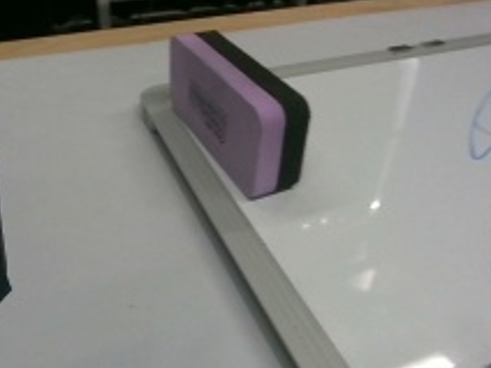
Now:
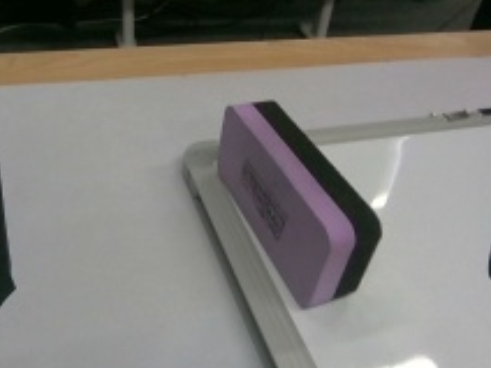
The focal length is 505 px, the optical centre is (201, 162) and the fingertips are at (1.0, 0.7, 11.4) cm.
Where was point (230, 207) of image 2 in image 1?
[184, 133]
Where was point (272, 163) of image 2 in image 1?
[210, 71]
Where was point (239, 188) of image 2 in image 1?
[189, 111]
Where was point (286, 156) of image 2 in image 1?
[222, 64]
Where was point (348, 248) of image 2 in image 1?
[280, 128]
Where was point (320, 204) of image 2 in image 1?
[251, 93]
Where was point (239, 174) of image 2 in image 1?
[187, 97]
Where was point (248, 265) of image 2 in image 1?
[202, 175]
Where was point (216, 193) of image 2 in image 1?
[171, 124]
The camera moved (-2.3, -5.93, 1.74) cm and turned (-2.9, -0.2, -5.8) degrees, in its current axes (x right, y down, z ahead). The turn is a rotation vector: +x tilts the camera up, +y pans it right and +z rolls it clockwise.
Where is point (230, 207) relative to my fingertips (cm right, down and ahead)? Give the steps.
Match in image 1: (184, 133)
Lens distortion: small
Corrected for the turn = (184, 133) rotated by (2.9, 0.2, 5.8) degrees = (190, 106)
Parallax in y = 106 - 207 = -101 px
Pixels from centre = 106 - 162 = -56 px
Depth = (focal length * move down - pixels from centre * move ahead) / parallax = (505 * (-5.93) - (-56) * 1.74) / (-101) = (-2994.65 - (-97.44)) / (-101) = -2897.21 / (-101) = 28.7 cm
Right of the camera = (x - centre x) * depth / focal length = (230 - 201) * 28.7 / 505 = 1.6 cm
Down from the camera = (y - centre y) * depth / focal length = (207 - 162) * 28.7 / 505 = 2.6 cm
Offset = (right, down, depth) - fingertips = (1.6, 2.6, 28.7) - (1.0, 0.7, 11.4) = (0.6, 1.9, 17.3) cm
Would closing now pinch that exact spot? no
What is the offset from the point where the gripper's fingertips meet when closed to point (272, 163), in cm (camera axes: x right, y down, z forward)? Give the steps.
Match in image 1: (210, 71)
Lens distortion: small
Corrected for the turn = (210, 71) rotated by (2.9, 0.2, 5.8) degrees = (222, 46)
Parallax in y = 46 - 163 = -117 px
Pixels from centre = 46 - 162 = -116 px
Depth = (focal length * move down - pixels from centre * move ahead) / parallax = (505 * (-5.93) - (-116) * 1.74) / (-117) = (-2994.65 - (-201.84)) / (-117) = -2792.81 / (-117) = 23.9 cm
Right of the camera = (x - centre x) * depth / focal length = (272 - 201) * 23.9 / 505 = 3.4 cm
Down from the camera = (y - centre y) * depth / focal length = (163 - 162) * 23.9 / 505 = 0.0 cm
Offset = (right, down, depth) - fingertips = (3.4, 0.0, 23.9) - (1.0, 0.7, 11.4) = (2.4, -0.7, 12.5) cm
Would closing now pinch that exact spot? no
